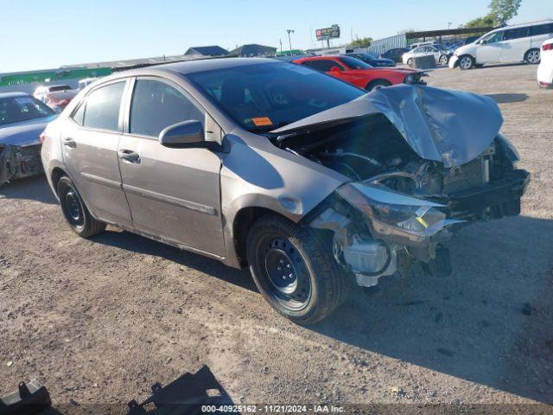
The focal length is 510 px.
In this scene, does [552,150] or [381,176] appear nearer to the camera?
[381,176]

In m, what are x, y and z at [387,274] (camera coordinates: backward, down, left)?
(-3.18, 0.42, -0.70)

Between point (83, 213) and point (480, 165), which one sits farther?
point (83, 213)

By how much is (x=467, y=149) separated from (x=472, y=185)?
34 centimetres

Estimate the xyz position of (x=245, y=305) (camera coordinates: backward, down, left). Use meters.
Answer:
(-3.90, 0.75, 0.24)

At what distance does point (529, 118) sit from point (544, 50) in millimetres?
2824

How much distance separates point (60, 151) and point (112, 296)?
6.30ft

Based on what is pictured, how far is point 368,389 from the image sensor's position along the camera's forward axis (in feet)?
9.28

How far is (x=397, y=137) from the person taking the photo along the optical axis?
379 centimetres

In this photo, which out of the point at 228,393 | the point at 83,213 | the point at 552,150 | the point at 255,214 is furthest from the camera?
the point at 552,150

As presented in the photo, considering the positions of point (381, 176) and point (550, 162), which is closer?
point (381, 176)

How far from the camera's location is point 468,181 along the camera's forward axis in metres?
3.75

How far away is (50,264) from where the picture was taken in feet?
17.0

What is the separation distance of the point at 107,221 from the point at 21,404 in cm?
248

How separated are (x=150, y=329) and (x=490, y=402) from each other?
2306 millimetres

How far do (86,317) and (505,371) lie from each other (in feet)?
9.89

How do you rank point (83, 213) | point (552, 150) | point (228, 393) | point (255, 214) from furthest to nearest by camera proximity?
point (552, 150) > point (83, 213) > point (255, 214) > point (228, 393)

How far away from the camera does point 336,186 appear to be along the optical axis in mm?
3105

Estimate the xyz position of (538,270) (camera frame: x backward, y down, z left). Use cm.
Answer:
(-387, 48, -200)

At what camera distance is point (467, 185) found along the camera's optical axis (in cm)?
373

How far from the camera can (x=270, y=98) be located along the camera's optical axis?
4.18 m

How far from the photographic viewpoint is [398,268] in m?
3.22

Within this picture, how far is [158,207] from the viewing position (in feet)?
13.8
